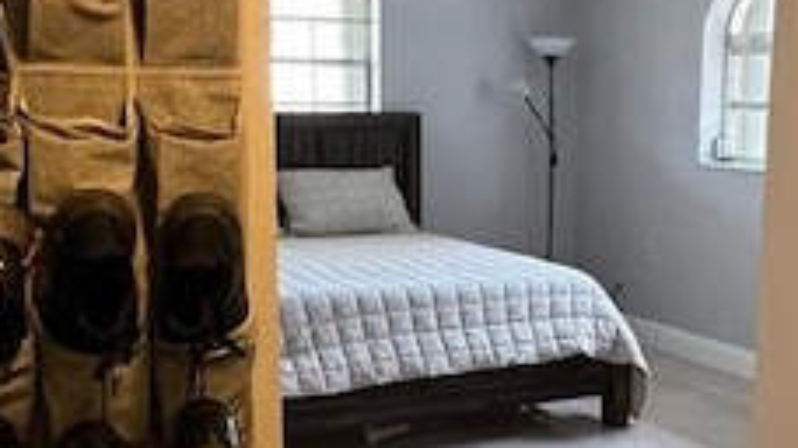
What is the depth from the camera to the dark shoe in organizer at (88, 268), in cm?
143.5
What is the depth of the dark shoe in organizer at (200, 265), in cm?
150.7
